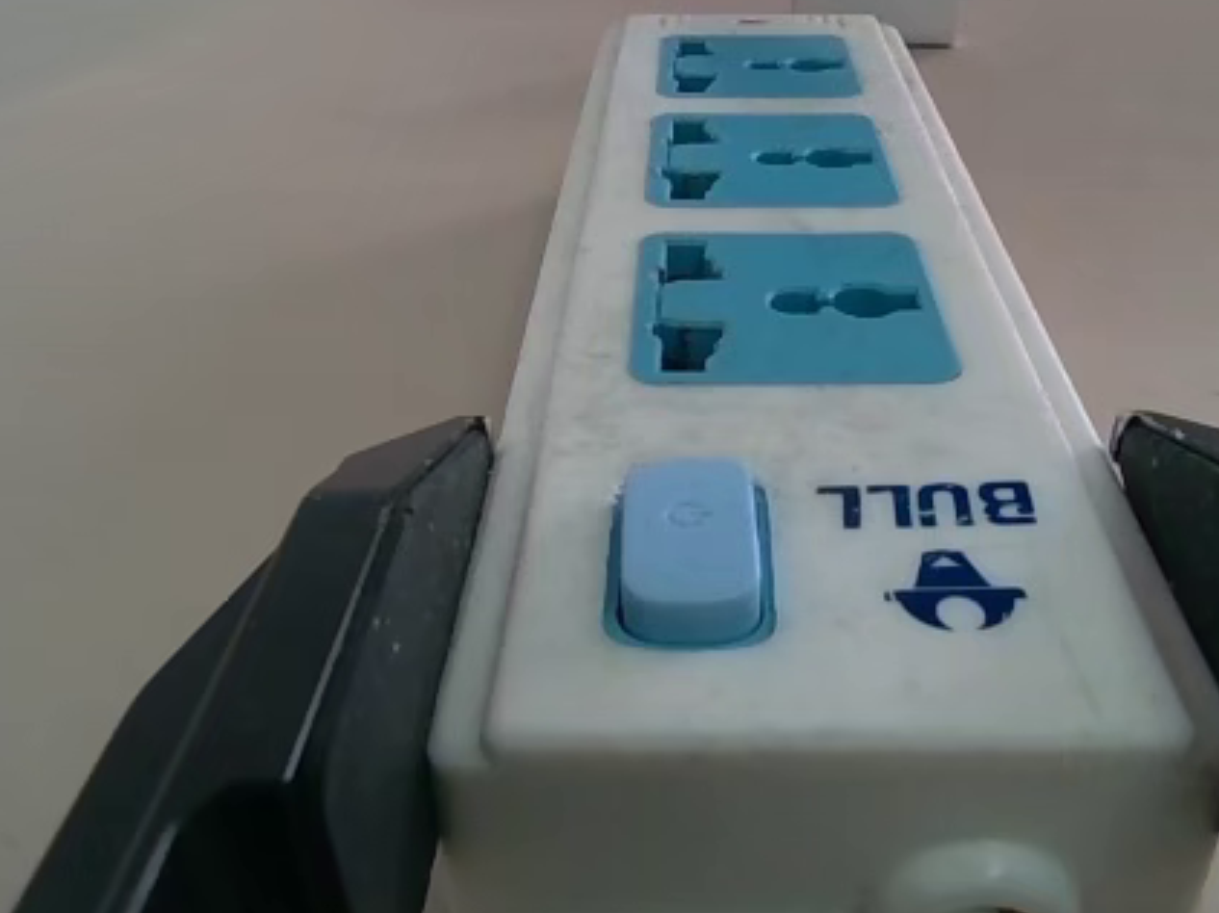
In reality, the blue switch at column 694, row 512 is 11 mm wide.
Along the camera's viewing axis, the power strip at column 827, row 674 is 80 mm out.
